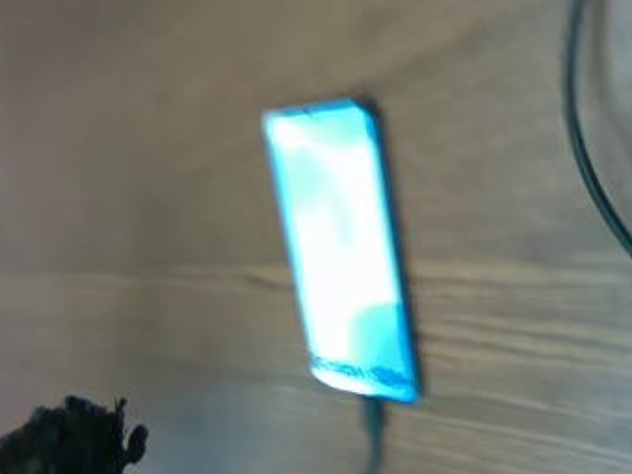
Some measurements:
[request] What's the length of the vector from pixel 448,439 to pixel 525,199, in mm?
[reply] About 141 millimetres.
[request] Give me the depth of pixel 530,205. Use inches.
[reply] Looks like 9.7 inches.
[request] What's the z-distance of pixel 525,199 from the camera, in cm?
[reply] It's 24.8 centimetres away.
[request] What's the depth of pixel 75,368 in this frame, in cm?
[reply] Maybe 64.5 centimetres.
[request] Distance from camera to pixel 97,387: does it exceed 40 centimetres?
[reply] yes
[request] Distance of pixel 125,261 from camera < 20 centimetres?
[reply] no
